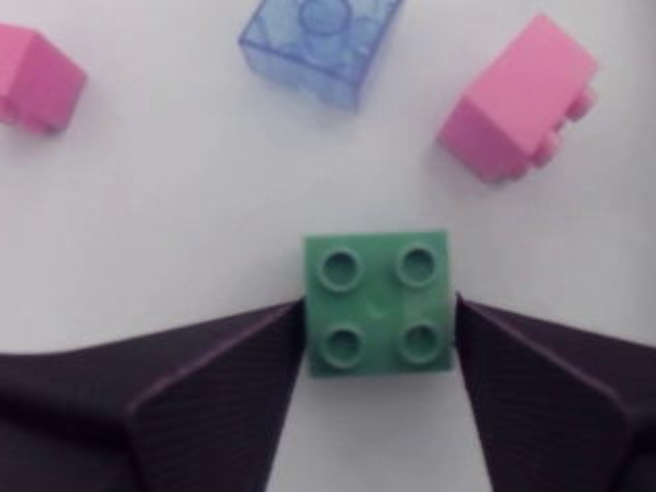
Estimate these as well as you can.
* **width of the green brick at (380,285):** 31 millimetres
* **the blue brick at (322,25) depth from viewpoint:** 106 millimetres
* **the green brick at (380,285) depth estimate:** 101 millimetres
